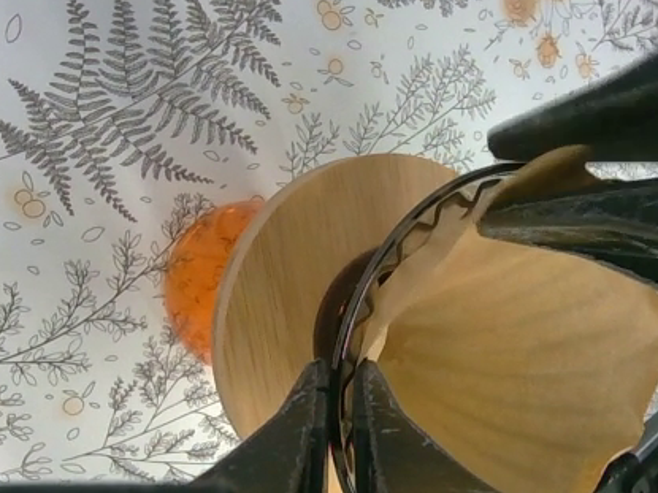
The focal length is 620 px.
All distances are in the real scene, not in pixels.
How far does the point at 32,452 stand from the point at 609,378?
253mm

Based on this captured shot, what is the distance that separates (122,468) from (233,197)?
0.148 meters

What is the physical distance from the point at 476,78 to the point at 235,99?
0.161m

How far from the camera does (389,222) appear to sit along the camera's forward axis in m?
0.197

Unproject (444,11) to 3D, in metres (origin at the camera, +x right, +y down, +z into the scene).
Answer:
(0.070, -0.141, 0.383)

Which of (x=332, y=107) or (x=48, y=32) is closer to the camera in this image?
(x=48, y=32)

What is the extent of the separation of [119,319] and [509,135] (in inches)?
8.38

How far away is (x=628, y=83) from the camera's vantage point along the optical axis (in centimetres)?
13.3

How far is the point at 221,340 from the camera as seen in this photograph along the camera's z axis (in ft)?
0.583

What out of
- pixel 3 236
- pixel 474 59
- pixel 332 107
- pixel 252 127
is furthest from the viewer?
pixel 474 59

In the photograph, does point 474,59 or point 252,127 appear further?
point 474,59

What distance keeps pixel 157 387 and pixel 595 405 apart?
8.48 inches

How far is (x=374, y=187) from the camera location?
0.197 m

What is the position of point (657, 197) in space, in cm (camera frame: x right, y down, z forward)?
(6.5, -1.0, 12.2)

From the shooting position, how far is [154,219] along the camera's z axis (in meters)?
0.308

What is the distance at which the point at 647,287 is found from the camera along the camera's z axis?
17.5cm

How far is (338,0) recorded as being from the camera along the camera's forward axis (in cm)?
34.9

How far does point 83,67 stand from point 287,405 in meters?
0.233

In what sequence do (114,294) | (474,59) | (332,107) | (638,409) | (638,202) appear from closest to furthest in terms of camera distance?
(638,202), (638,409), (114,294), (332,107), (474,59)

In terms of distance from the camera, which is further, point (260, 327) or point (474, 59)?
point (474, 59)

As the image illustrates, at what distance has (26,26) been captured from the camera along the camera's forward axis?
0.279 m

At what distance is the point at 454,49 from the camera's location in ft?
1.272

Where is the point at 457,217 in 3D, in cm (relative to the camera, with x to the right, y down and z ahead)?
(3.0, -0.7, 14.6)
